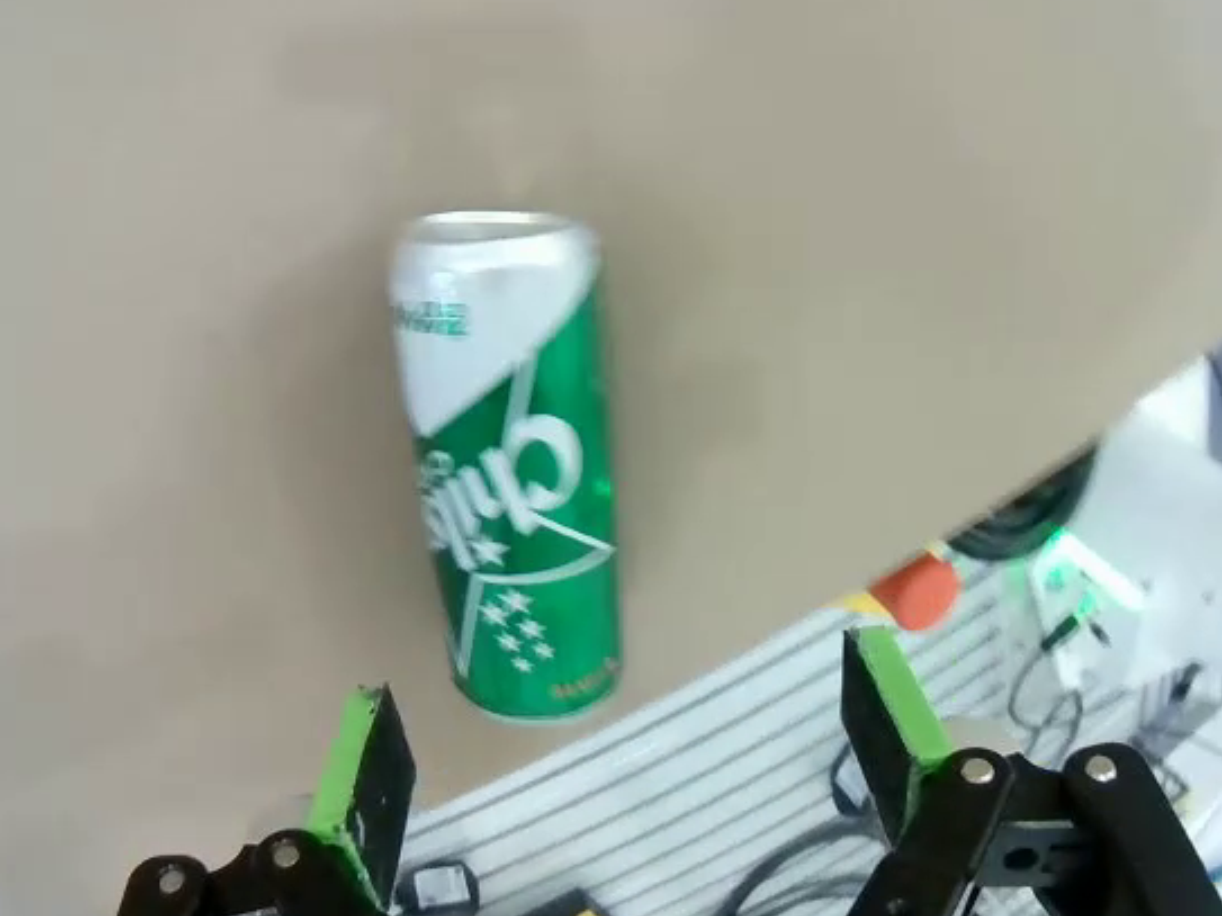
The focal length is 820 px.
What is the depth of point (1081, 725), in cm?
60.6
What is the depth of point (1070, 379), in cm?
30.7
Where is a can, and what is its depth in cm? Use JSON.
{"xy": [493, 289], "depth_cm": 17.5}
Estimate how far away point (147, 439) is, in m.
0.210
